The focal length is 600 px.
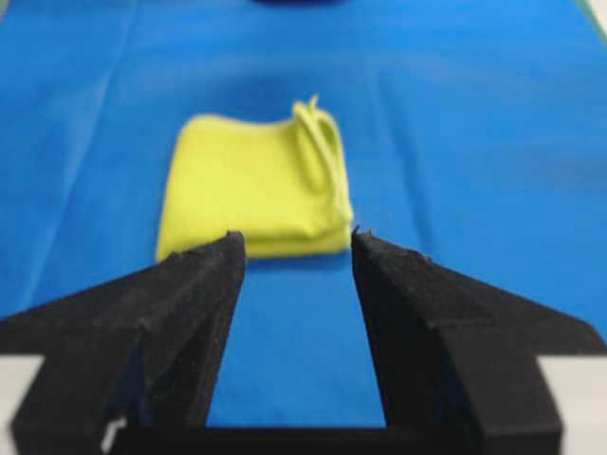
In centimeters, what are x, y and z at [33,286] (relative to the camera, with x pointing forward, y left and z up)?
(41.9, 18.0, -4.5)

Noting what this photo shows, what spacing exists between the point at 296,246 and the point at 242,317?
63 mm

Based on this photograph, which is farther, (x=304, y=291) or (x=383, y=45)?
(x=383, y=45)

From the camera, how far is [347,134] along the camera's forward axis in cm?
51.3

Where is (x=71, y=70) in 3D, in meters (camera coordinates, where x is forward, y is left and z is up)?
(0.600, 0.220, 0.151)

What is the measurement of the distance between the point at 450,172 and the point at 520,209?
0.197ft

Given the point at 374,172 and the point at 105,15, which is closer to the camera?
the point at 374,172

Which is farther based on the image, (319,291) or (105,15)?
(105,15)

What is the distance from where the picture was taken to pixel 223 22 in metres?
0.650

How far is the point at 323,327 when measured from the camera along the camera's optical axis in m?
0.390

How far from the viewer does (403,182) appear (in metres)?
0.470

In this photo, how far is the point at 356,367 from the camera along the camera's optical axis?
37.1 centimetres

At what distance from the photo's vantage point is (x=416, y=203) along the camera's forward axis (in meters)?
0.455

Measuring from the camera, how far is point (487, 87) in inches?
21.68

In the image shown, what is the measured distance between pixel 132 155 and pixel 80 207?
66 millimetres

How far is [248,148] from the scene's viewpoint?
0.484 metres

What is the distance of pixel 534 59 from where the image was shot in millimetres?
581

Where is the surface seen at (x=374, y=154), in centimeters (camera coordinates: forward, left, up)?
(49.3, -6.7, 5.5)

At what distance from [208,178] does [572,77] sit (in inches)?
13.96

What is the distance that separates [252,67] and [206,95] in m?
0.060

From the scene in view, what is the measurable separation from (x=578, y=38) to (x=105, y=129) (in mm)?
470
